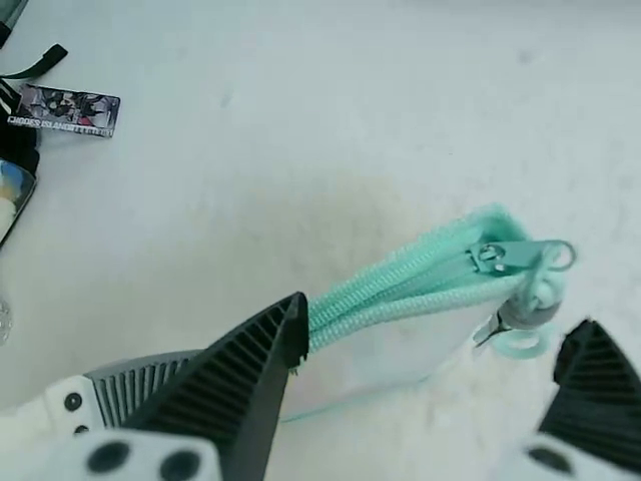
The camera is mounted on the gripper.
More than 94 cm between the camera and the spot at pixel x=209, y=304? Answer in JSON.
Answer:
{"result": false}
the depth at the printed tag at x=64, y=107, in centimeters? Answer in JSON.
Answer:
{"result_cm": 48.7}
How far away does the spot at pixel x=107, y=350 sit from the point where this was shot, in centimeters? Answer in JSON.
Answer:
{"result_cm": 40.0}
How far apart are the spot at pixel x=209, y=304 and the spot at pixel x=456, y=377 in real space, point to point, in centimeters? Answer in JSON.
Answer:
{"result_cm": 21.2}
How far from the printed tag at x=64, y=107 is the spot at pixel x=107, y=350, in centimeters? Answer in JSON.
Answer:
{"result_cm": 27.0}
